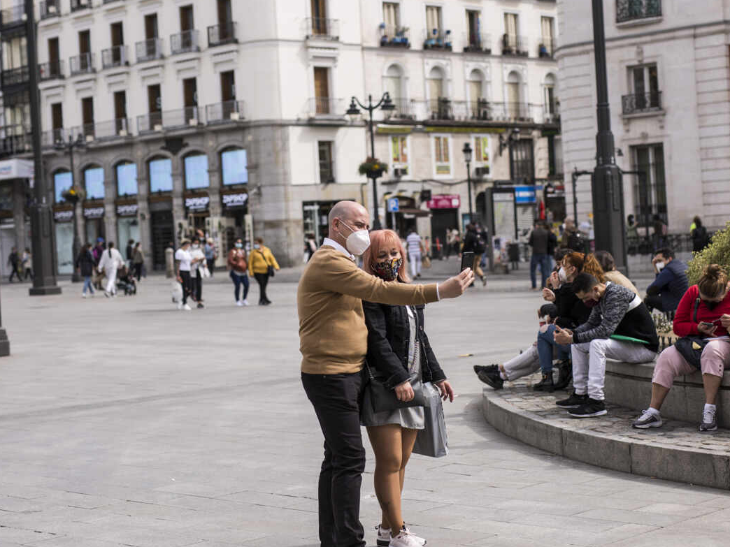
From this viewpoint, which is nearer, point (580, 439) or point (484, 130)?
point (580, 439)

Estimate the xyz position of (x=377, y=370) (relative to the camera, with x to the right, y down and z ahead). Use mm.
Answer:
(59, 443, 5836)

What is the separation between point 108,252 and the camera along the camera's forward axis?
35.4 m

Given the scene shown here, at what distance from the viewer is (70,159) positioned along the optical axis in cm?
6122

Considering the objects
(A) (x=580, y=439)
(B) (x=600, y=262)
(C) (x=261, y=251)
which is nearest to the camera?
(A) (x=580, y=439)

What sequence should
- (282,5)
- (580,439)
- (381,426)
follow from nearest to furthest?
(381,426) → (580,439) → (282,5)

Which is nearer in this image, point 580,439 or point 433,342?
point 580,439

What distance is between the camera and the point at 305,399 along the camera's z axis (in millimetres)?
11765

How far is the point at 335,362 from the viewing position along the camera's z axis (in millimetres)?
5731

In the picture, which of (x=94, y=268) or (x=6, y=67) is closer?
(x=94, y=268)

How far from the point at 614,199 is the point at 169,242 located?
4239 centimetres

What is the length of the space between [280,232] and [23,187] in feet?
57.8

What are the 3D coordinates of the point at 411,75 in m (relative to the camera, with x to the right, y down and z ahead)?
(2.13, -9.04, 58.71)

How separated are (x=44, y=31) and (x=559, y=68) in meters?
32.6

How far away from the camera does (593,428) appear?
27.7ft

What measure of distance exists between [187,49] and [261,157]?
6370 mm

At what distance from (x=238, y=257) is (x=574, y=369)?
61.8ft

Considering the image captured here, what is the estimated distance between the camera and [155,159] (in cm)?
5801

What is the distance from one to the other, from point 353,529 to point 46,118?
200 ft

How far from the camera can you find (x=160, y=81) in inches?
2269

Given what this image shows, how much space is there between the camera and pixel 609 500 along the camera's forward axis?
7.02 meters

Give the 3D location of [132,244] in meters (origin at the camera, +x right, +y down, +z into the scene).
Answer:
(-10.05, -1.24, 55.60)

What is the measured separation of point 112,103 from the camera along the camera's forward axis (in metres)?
59.8
